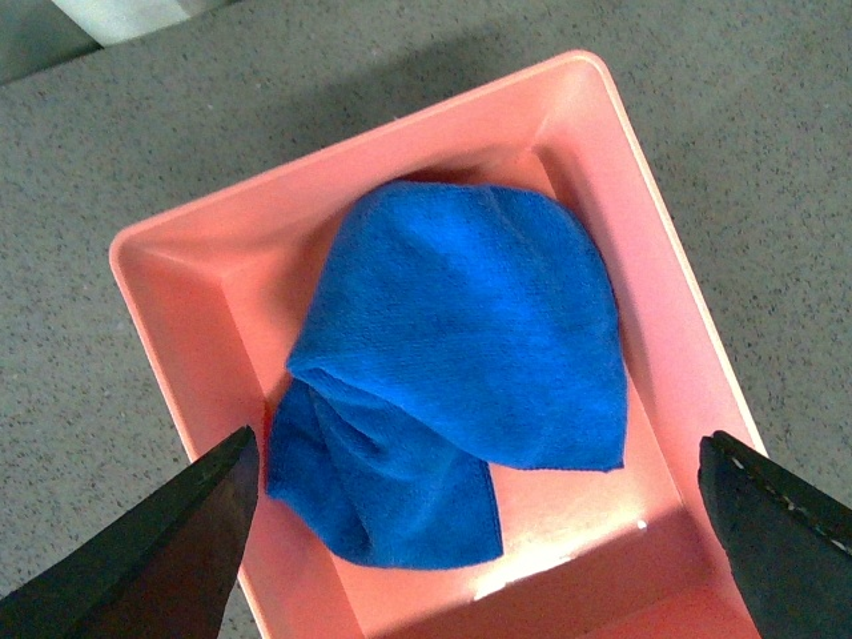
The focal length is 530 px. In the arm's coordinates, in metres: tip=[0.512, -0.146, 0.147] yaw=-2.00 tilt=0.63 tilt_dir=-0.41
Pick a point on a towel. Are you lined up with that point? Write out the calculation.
Towel: at (459, 380)
Spot straight below the gripper: (444, 403)
Gap right in the image ≈ 0.008 m
Gap up in the image ≈ 0.013 m
Image right, in the arm's axes = (cos(yaw), sin(yaw)) = (cos(-2.00), sin(-2.00)) = (-0.416, -0.909)
Image up, in the arm's axes = (-sin(yaw), cos(yaw)) = (0.909, -0.416)
Move = gap right × image right + gap up × image up = 0.008 × (-0.416, -0.909) + 0.013 × (0.909, -0.416) = (0.008, -0.013) m
New position = tip + move = (0.512, -0.146) + (0.008, -0.013) = (0.520, -0.159) m
Length of the move = √(0.008² + (-0.013)²) = 0.015 m
Lined up (within 0.02 m)? 0.015 < 0.02, so yes
